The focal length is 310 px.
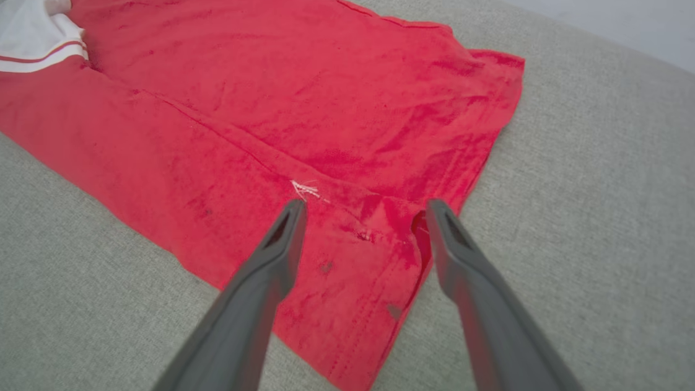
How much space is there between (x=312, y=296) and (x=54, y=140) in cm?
21.1

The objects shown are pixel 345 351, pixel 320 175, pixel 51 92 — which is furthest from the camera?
pixel 51 92

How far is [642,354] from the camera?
0.140 meters

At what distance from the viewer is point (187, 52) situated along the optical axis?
241mm

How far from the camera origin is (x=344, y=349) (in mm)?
144

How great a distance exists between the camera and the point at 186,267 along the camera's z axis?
164 millimetres

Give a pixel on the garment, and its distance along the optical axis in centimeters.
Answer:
(278,95), 21.7 centimeters

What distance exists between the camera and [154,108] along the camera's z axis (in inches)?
8.23

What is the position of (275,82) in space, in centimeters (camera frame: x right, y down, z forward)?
(-5.3, -8.3, 22.2)

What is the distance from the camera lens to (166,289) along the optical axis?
169 millimetres

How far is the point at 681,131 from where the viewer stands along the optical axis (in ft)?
0.659

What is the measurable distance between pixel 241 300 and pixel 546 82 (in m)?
0.259

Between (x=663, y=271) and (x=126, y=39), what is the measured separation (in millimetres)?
416

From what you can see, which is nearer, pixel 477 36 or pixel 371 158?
pixel 371 158

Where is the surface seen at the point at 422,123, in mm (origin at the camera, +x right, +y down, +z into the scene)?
(50, -49, 200)

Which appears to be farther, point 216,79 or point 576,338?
point 216,79

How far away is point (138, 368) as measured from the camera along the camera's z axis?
156 millimetres
